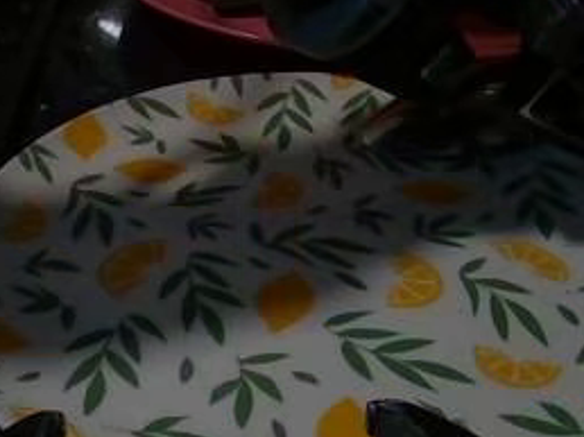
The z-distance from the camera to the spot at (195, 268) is 9.5 in.
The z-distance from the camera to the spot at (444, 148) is 11.6 in.
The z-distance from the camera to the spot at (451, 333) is 9.0 in.
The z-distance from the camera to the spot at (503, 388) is 8.4 in.
